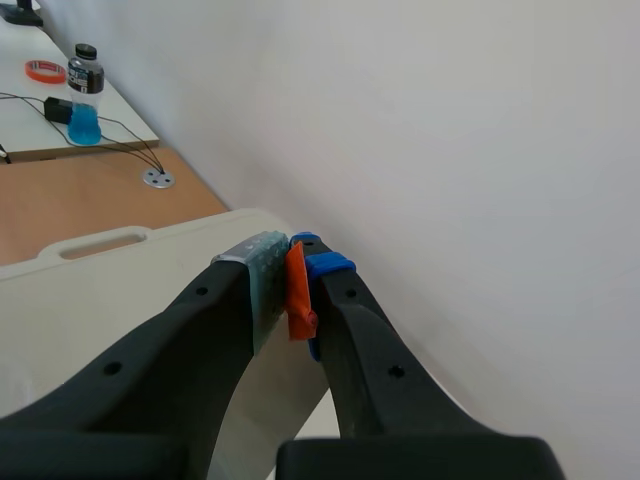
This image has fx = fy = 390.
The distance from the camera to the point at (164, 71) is 38.7 inches.
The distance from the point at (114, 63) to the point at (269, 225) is 34.3 inches.
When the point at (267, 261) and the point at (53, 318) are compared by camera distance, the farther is the point at (53, 318).
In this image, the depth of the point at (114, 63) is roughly 44.4 inches.
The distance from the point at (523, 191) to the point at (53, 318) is 22.9 inches.
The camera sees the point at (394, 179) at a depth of 25.6 inches.
